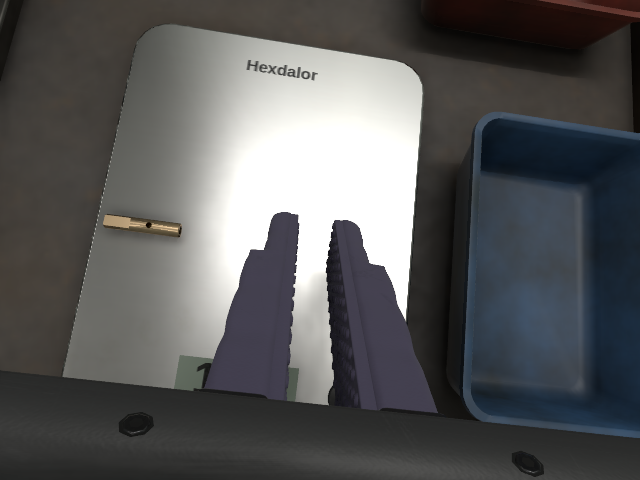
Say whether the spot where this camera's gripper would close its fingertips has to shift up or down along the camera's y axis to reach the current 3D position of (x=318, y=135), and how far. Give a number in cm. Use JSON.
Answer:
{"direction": "up", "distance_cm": 6.0}

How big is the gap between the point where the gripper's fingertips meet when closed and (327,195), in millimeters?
59

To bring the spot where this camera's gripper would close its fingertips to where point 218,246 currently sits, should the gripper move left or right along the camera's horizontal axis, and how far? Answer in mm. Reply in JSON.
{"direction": "left", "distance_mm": 50}

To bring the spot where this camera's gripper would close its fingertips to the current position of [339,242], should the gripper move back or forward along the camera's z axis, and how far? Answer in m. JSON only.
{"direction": "back", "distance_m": 0.030}

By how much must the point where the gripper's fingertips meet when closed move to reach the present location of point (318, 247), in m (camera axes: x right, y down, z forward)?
(0.002, 0.003, 0.047)

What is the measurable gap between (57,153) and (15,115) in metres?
0.034

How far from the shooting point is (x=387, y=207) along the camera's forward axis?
10.37 inches

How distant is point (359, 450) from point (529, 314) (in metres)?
0.236

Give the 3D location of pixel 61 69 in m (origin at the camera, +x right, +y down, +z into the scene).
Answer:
(-0.153, -0.101, 0.280)

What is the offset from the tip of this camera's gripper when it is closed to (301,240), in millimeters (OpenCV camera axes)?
(-7, -1, 46)

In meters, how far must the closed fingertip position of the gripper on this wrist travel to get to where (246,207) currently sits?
0.062

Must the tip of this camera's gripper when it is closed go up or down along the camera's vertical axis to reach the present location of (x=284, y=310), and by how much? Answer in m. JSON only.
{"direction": "down", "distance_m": 0.018}

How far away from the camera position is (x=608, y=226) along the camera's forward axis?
0.275 meters

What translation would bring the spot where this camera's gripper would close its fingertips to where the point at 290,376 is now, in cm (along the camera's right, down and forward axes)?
(-1.2, 6.8, 3.1)

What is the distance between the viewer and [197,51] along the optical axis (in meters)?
0.271

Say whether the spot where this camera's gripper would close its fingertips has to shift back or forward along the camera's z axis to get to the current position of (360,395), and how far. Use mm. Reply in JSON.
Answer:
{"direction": "back", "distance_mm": 110}

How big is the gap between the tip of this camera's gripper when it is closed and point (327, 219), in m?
0.052

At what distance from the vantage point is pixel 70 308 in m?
0.253

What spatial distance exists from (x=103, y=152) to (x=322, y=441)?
9.87 inches

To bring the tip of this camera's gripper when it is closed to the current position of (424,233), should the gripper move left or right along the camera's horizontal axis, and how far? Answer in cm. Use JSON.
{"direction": "right", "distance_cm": 6.5}
